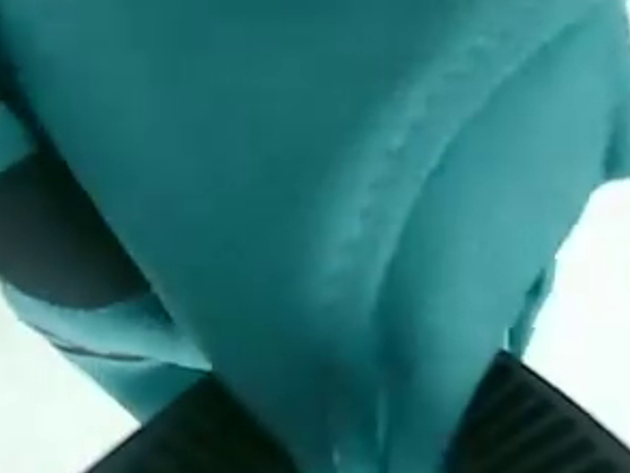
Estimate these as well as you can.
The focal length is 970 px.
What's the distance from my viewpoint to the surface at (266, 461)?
107 millimetres

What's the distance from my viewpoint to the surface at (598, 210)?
213 millimetres

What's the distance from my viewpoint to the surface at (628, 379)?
231 millimetres

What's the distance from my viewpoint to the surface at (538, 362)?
229 millimetres

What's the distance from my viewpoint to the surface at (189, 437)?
109 millimetres

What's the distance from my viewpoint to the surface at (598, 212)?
213 millimetres

